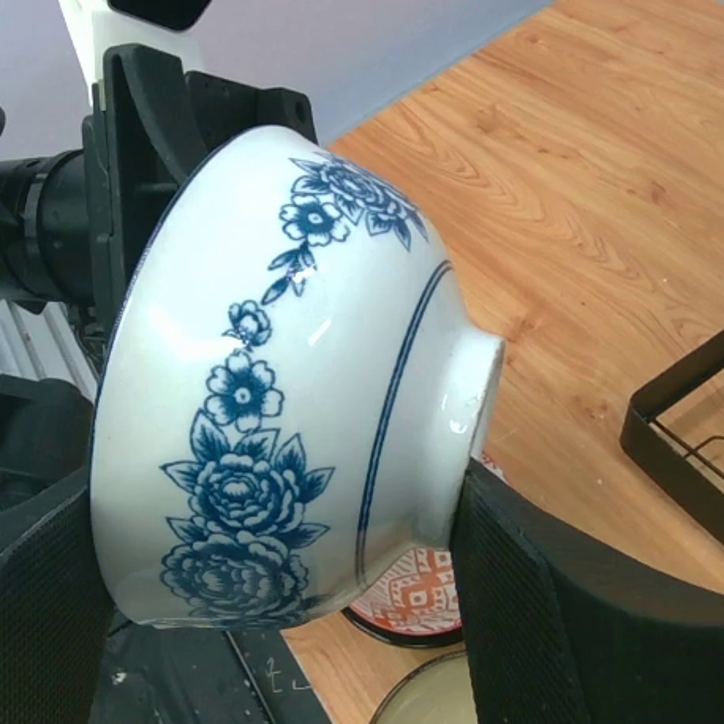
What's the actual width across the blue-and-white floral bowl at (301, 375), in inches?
2.7 inches.
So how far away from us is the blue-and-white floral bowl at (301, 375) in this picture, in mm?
108 millimeters.
